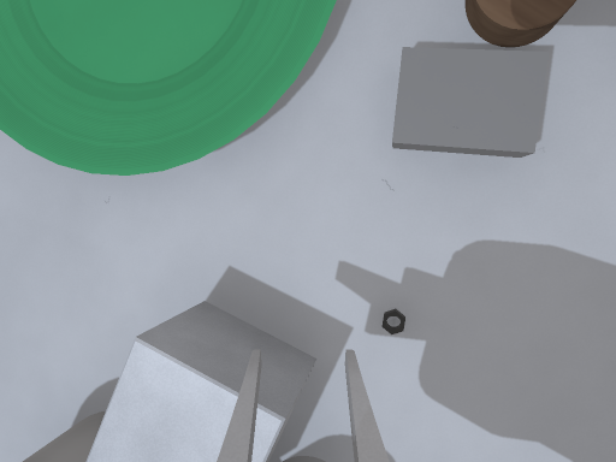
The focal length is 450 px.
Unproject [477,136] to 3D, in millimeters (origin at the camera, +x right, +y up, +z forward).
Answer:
(65, 37, 175)

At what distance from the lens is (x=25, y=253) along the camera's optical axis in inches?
9.61

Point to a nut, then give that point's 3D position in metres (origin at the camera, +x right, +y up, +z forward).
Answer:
(391, 329), at (0.038, -0.044, 0.203)

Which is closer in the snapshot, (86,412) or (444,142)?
(444,142)

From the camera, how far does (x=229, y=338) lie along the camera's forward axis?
0.20 metres

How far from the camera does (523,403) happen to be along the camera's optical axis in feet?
0.65

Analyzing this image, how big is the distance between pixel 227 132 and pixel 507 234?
0.13 meters

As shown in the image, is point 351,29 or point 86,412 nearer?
point 351,29

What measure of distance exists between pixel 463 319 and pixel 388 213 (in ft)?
0.19

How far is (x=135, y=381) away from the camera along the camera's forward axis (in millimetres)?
166

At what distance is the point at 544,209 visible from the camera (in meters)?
0.19

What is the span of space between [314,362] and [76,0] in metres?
0.21

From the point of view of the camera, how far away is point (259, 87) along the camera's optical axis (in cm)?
19.7

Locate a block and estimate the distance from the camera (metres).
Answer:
(197, 390), 0.161 metres

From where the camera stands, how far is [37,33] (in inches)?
8.97

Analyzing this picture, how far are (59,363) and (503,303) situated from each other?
22.8cm

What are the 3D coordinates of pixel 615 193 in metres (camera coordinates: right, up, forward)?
(0.126, 0.016, 0.186)

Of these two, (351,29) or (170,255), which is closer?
(351,29)

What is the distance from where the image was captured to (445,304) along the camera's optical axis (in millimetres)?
202
